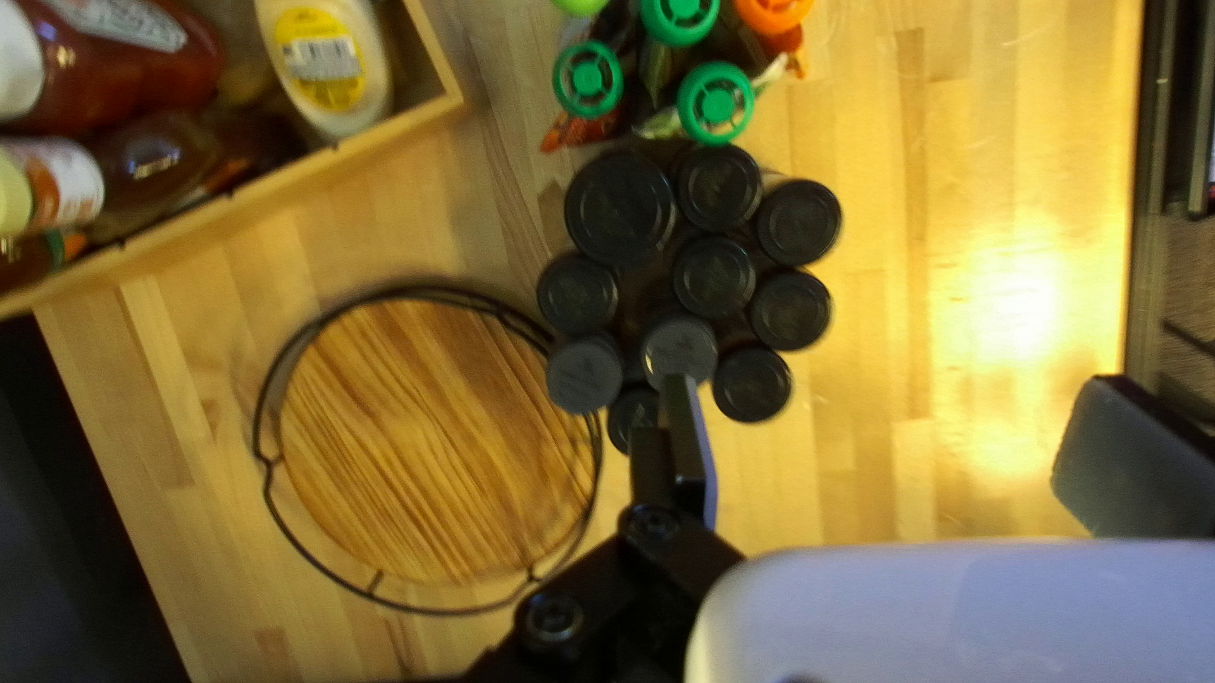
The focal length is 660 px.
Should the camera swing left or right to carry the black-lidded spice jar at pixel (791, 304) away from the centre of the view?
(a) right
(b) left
b
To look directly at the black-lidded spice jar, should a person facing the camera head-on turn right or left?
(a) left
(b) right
a
